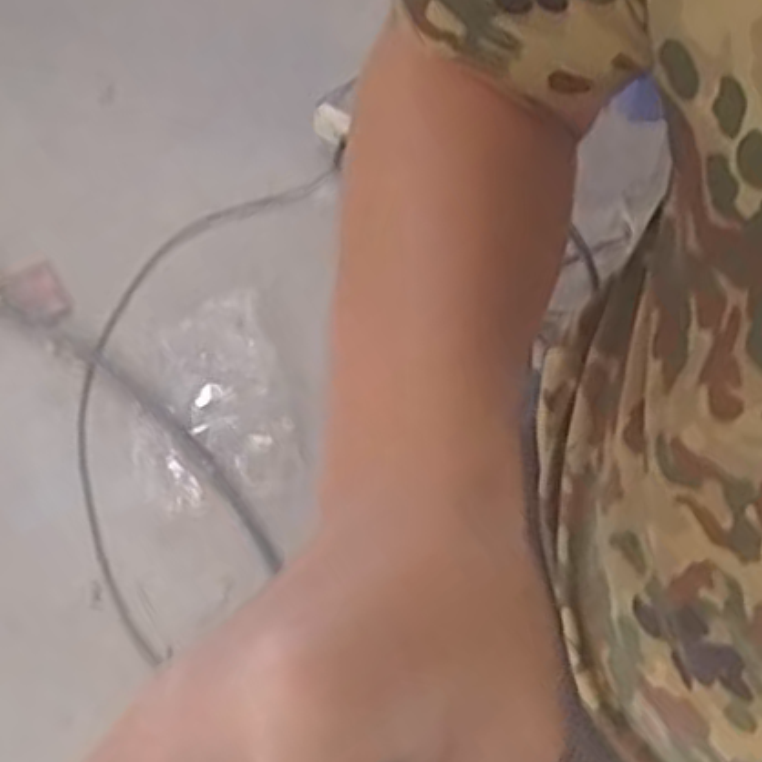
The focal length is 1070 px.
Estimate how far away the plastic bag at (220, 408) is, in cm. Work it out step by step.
Opposite edges: (218, 295), (264, 506)
Actual span ≈ 30.6 cm
Span in pixels = √((264 − 218)² + (506 − 295)²) = 216 px
Distance from the camera = focal length × actual span ÷ span in pixels = 1070 × 30.6 ÷ 216 = 151.6 cm
